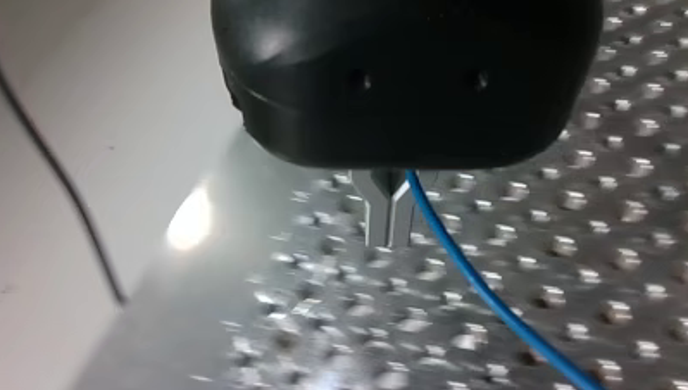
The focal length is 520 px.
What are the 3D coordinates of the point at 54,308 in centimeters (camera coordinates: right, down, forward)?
(-12.2, 4.8, 22.2)

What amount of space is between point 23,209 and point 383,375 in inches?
8.00

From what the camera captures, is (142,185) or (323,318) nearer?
(323,318)

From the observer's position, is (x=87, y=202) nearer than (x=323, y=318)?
No

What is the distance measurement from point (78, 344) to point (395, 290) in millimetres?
129

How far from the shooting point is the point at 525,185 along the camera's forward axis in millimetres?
201

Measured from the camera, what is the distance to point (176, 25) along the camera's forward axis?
0.33 m

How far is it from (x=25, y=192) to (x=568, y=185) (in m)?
0.26

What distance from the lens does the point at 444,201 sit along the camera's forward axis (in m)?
0.20

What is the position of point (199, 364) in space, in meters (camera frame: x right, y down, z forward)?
(-0.052, 0.061, 0.186)

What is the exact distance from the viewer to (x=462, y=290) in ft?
0.60

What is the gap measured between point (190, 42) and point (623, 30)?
0.752ft

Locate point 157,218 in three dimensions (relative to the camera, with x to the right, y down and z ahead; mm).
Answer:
(-84, 11, 238)

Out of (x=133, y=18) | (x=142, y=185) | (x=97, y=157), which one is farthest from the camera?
(x=133, y=18)

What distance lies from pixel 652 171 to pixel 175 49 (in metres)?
0.26

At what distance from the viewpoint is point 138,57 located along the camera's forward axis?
1.038 ft

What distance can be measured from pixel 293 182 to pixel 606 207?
0.12 metres

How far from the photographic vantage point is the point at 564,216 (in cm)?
19.0

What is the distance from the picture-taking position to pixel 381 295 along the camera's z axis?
18.7 cm

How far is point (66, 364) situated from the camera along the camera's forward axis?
8.05 inches

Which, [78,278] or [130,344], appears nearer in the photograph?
[130,344]

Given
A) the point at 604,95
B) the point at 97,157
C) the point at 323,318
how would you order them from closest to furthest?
1. the point at 323,318
2. the point at 604,95
3. the point at 97,157

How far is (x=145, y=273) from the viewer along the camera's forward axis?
21.5 cm
